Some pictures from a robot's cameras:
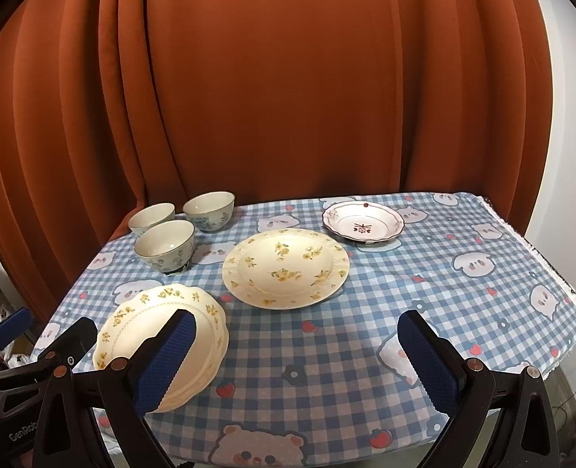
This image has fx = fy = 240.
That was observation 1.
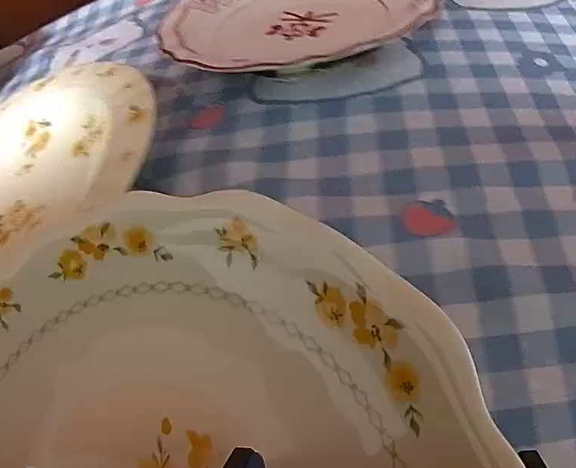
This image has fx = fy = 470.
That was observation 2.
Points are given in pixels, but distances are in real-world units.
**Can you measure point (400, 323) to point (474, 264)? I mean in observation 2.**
The actual distance between point (400, 323) and point (474, 264) is close to 9.1 centimetres.

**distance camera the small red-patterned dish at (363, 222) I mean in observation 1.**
The z-distance from the camera to the small red-patterned dish at (363, 222) is 53.6 centimetres.

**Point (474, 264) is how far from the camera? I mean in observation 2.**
The image puts point (474, 264) at a depth of 17.8 centimetres.

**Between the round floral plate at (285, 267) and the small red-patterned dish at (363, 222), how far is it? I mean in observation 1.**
The distance separating the small red-patterned dish at (363, 222) and the round floral plate at (285, 267) is roughly 22.6 centimetres.

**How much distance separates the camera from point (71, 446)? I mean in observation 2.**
The estimated depth of point (71, 446) from the camera is 13.3 centimetres.

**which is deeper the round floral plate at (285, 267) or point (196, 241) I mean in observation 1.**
Between the round floral plate at (285, 267) and point (196, 241), the more distant from the lens is point (196, 241).

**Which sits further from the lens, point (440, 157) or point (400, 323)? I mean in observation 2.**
Seen from the camera, of point (400, 323) and point (440, 157) the further one is point (440, 157).

